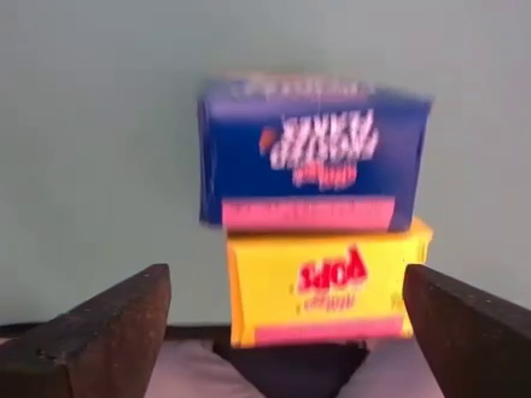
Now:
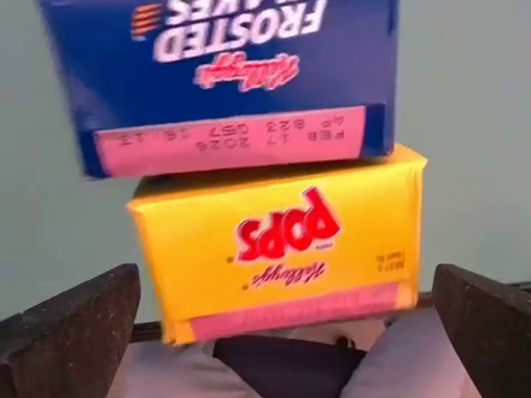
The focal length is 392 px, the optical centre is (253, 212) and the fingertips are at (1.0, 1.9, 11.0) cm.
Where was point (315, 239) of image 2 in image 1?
[351, 281]
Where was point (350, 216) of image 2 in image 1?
[376, 267]
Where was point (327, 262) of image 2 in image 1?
[357, 298]
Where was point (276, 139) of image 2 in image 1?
[335, 214]
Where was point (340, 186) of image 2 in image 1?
[372, 246]
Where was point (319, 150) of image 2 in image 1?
[361, 223]
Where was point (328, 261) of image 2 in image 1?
[358, 297]
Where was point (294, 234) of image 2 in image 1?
[337, 276]
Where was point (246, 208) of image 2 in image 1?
[308, 255]
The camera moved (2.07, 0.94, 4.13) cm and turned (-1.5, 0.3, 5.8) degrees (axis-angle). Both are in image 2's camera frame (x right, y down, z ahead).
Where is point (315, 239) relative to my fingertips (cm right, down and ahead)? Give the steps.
Match in image 1: (351, 281)
Lens distortion: small
Without the rotation = (351, 281) rotated by (1.5, -0.3, -5.8) degrees = (354, 260)
Parallax in x = 354 − 315 = 39 px
Pixels from centre = 354 − 253 = 101 px
Depth = (focal length × move right − pixels from centre × move ahead) / parallax = (392 × 2.07 − 101 × 4.13) / 39 = (811.44 − 417.13) / 39 = 394.31 / 39 = 10.1 cm
Right of the camera = (x − centre x) × depth / focal length = (315 − 253) × 10.1 / 392 = 1.6 cm
Down from the camera = (y − centre y) × depth / focal length = (239 − 212) × 10.1 / 392 = 0.7 cm
Offset = (right, down, depth) − fingertips = (1.6, 0.7, 10.1) − (1.0, 1.9, 11.0) = (0.6, -1.2, -0.9) cm
Between the fingers? maybe
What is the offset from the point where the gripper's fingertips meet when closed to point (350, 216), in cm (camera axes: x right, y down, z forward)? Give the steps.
Match in image 1: (376, 267)
Lens distortion: small
Without the rotation = (376, 267) rotated by (1.5, -0.3, -5.8) degrees = (378, 244)
Parallax in x = 378 − 350 = 28 px
Pixels from centre = 378 − 253 = 125 px
Depth = (focal length × move right − pixels from centre × move ahead) / parallax = (392 × 2.07 − 125 × 4.13) / 28 = (811.44 − 516.25) / 28 = 295.19 / 28 = 10.5 cm
Right of the camera = (x − centre x) × depth / focal length = (350 − 253) × 10.5 / 392 = 2.6 cm
Down from the camera = (y − centre y) × depth / focal length = (216 − 212) × 10.5 / 392 = 0.1 cm
Offset = (right, down, depth) − fingertips = (2.6, 0.1, 10.5) − (1.0, 1.9, 11.0) = (1.6, -1.8, -0.5) cm
Between the fingers? no
